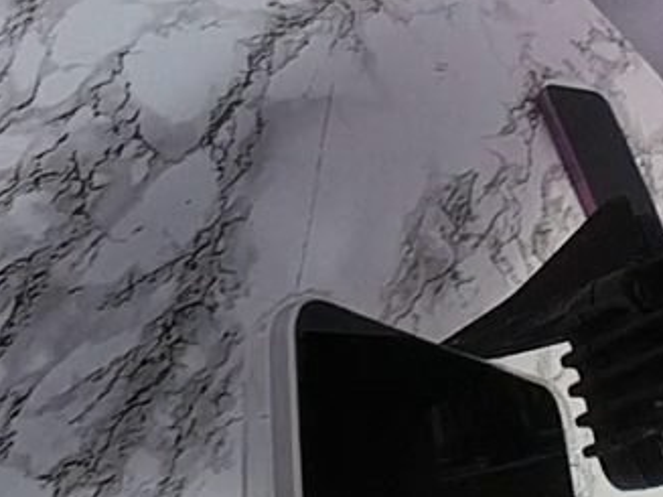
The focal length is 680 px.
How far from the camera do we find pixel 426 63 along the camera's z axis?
0.364 metres

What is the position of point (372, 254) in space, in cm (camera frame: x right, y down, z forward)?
(1.7, 0.3, 28.6)

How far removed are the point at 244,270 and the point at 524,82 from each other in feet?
0.810

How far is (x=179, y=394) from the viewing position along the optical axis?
8.59 inches

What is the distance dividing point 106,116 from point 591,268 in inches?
7.08

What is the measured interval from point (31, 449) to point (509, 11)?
0.403 m

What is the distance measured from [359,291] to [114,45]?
0.466 ft

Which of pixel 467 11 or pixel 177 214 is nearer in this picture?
pixel 177 214

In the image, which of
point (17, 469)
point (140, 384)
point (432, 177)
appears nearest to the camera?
point (17, 469)

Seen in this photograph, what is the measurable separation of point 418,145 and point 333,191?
0.064m

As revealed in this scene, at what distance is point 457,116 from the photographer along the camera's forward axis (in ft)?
1.173

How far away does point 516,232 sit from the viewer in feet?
1.118

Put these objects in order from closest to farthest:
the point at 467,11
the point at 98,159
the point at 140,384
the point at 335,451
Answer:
the point at 335,451
the point at 140,384
the point at 98,159
the point at 467,11

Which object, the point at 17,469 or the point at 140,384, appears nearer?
the point at 17,469

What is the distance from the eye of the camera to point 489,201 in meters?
0.340

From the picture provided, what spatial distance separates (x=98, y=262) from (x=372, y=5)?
0.731 feet

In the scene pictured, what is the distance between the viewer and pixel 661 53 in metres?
0.599

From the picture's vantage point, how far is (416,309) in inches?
11.22

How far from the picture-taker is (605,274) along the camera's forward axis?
6.93 inches

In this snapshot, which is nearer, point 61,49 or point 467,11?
point 61,49

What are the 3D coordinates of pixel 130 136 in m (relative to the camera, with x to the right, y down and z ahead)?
(-0.076, -0.042, 0.250)

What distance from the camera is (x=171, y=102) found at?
266 millimetres

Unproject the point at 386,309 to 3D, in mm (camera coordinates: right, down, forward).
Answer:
(22, 25, 276)
